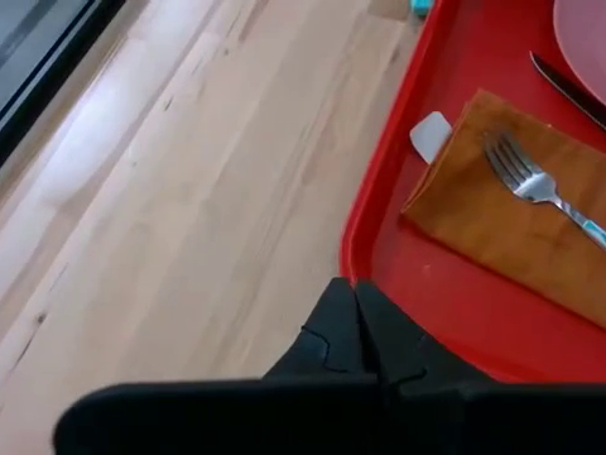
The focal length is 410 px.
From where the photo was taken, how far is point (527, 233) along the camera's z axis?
27.3 centimetres

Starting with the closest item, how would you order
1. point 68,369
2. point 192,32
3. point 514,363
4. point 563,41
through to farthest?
point 514,363, point 68,369, point 563,41, point 192,32

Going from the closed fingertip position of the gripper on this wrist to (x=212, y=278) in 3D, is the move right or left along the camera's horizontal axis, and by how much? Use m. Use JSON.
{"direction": "left", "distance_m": 0.080}

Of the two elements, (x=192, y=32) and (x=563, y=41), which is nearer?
(x=563, y=41)

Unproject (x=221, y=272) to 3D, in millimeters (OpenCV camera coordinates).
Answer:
(-59, 33, 301)

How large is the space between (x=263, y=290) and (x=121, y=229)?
0.124 metres

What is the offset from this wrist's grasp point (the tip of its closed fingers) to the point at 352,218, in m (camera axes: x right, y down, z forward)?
(0.019, -0.027, 0.174)

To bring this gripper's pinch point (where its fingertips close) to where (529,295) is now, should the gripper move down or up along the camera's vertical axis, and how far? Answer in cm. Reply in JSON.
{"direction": "down", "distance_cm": 2.5}

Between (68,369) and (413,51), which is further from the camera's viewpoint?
(413,51)

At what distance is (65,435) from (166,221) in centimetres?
29.9

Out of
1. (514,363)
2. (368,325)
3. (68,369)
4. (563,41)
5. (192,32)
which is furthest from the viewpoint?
(192,32)

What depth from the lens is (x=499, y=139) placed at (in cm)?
29.5

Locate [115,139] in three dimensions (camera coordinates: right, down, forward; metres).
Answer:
(-0.160, -0.075, 0.356)

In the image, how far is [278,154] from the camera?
1.093 feet

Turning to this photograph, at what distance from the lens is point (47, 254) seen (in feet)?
1.056

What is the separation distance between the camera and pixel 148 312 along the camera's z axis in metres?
0.296

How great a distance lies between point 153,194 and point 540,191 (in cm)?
29.3

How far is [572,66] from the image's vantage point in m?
0.318

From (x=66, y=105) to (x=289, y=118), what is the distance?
0.205 meters

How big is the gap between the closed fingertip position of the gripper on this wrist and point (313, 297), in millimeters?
180

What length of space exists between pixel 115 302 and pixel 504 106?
321 mm

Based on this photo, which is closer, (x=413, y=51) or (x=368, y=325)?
(x=368, y=325)

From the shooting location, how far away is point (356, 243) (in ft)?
0.913

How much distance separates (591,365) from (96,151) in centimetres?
40.2

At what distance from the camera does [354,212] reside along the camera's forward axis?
0.284 m

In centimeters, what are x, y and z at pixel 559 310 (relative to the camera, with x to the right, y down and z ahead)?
(17.0, 5.5, 26.0)

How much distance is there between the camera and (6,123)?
1.183 feet
